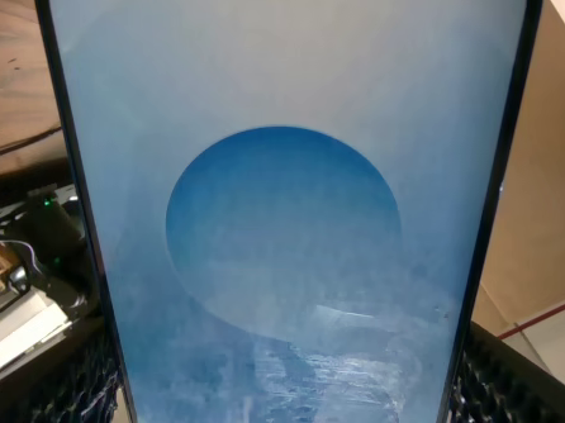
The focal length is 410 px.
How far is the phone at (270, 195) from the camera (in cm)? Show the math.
Actual size ≈ 7.8 cm
Endpoints: (80, 195), (498, 195)
Size in pixels = 498 − 80 = 418 px
Distance = focal length × actual size ÷ size in pixels = 410 × 7.8 ÷ 418 = 7.7 cm
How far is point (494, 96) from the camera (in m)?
0.068
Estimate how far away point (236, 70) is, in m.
0.069
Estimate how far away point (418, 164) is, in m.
0.073
